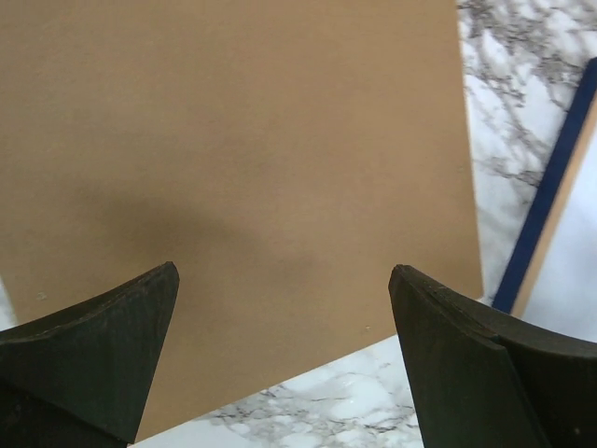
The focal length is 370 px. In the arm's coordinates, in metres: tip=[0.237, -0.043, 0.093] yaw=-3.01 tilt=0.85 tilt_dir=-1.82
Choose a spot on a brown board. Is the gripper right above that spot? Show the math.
Brown board: pixel (272, 147)
Where the gripper would land: (239, 247)
Offset right in the picture ≈ 0.022 m
Offset up in the picture ≈ 0.061 m
Picture right, in the arm's axes = (cos(yaw), sin(yaw)) = (cos(-3.01), sin(-3.01)) = (-0.991, -0.131)
Picture up, in the arm's axes = (-sin(yaw), cos(yaw)) = (0.131, -0.991)
Move = offset right × picture right + offset up × picture up = 0.022 × (-0.991, -0.131) + 0.061 × (0.131, -0.991) = (-0.014, -0.063) m
Goal = tip + move = (0.237, -0.043) + (-0.014, -0.063) = (0.223, -0.106) m
Length of the move = √((-0.014)² + (-0.063)²) = 0.065 m
Lined up (within 0.02 m)? 0.065 ≥ 0.02, so no
